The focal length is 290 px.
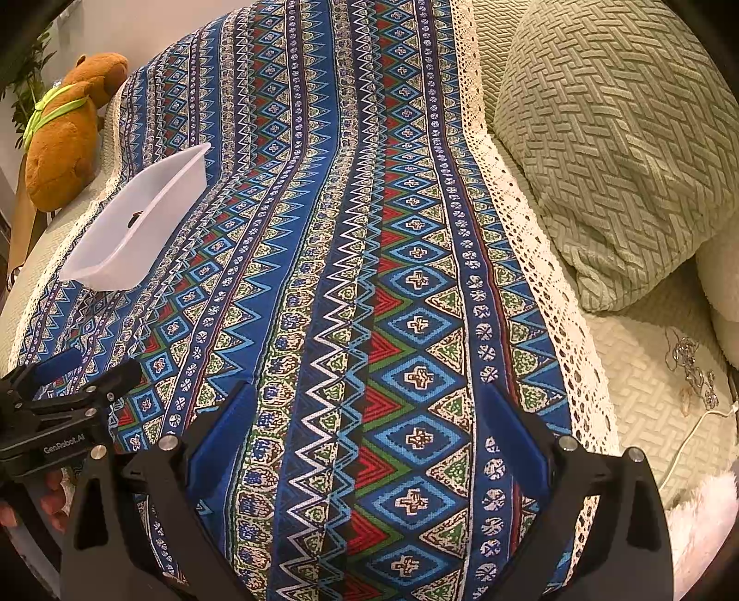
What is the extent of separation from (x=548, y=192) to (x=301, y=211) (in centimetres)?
24.3

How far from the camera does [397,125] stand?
354 millimetres

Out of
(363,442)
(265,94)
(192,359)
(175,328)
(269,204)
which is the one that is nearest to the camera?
(363,442)

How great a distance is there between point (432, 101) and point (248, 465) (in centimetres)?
47.5

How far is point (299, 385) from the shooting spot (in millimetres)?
164

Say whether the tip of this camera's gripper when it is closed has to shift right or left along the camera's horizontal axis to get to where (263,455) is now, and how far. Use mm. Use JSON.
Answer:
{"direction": "left", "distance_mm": 60}

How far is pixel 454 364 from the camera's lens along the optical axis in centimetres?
15.7

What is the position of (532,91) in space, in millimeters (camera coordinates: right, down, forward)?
(161, -210, 179)

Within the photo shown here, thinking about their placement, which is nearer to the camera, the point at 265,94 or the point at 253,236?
the point at 253,236

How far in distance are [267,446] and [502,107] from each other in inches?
17.05

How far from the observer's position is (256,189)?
334mm

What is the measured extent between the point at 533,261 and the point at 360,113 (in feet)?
1.09

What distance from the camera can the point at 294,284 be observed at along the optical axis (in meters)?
0.21

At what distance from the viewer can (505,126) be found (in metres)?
0.27

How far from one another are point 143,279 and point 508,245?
0.40 meters

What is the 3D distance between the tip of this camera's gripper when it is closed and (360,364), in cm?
3.8

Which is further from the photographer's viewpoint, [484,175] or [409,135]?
[409,135]

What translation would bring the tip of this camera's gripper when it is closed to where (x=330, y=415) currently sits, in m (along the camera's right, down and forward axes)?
(-0.022, 0.024, 0.020)

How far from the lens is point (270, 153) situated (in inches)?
14.99

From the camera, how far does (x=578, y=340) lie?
5.83 inches

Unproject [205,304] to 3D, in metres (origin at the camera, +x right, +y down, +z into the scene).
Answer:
(-0.143, -0.002, 0.221)

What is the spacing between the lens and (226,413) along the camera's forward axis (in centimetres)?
8.3

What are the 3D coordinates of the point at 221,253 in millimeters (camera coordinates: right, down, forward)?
(-153, -56, 264)

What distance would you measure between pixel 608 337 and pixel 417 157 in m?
0.29

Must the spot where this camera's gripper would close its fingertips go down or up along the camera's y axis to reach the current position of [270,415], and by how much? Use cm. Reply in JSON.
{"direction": "down", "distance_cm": 2.8}

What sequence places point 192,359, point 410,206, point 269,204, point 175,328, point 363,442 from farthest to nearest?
point 269,204
point 410,206
point 175,328
point 192,359
point 363,442
